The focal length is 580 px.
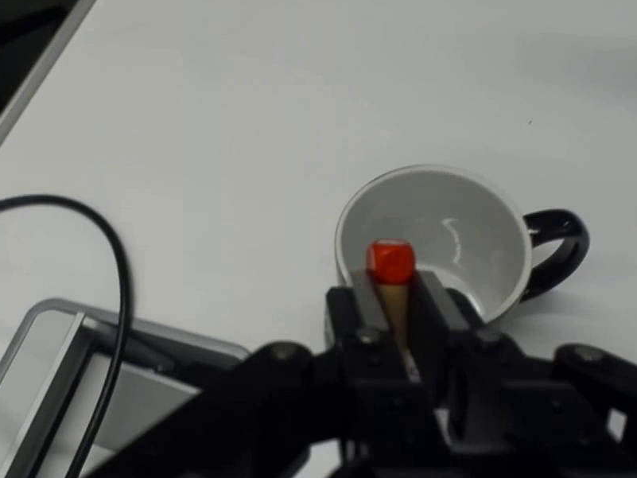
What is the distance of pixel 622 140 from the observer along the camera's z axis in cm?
40.0

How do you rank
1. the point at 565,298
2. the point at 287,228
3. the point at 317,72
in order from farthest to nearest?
the point at 317,72
the point at 287,228
the point at 565,298

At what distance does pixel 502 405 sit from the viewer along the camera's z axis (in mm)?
103

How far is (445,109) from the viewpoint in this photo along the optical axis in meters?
0.431

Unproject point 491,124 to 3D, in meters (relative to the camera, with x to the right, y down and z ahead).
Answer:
(0.121, -0.081, 0.419)

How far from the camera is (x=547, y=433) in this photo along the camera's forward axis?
9.5 centimetres

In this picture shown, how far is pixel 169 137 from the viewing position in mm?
445

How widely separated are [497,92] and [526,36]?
0.062 metres

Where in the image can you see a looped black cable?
(123,285)

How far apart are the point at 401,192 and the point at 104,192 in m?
0.246

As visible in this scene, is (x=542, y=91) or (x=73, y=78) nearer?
(x=542, y=91)

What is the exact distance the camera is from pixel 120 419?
337 millimetres

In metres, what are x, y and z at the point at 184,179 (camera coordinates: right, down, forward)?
(-0.099, -0.044, 0.422)

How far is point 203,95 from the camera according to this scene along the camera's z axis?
46.4 cm

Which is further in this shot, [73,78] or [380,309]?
[73,78]

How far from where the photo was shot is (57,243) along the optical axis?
0.404 metres

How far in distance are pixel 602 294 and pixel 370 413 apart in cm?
29.3

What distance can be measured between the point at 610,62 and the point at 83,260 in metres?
0.401
